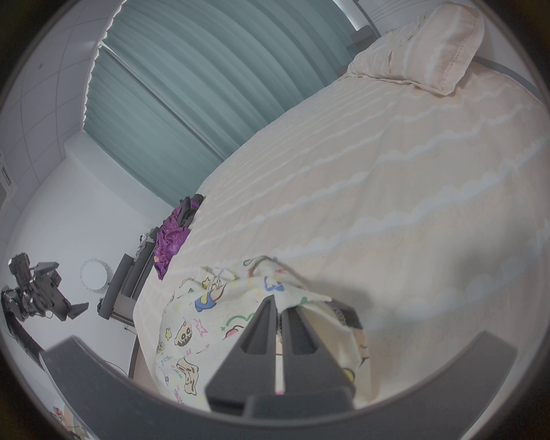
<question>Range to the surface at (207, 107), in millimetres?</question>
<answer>1135</answer>
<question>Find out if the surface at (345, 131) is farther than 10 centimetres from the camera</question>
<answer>Yes</answer>
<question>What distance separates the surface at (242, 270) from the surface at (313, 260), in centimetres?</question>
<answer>7.7</answer>
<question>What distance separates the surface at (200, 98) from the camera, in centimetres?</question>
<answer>106.5</answer>
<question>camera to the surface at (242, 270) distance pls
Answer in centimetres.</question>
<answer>15.7</answer>
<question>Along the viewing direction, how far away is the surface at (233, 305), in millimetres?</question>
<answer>123</answer>
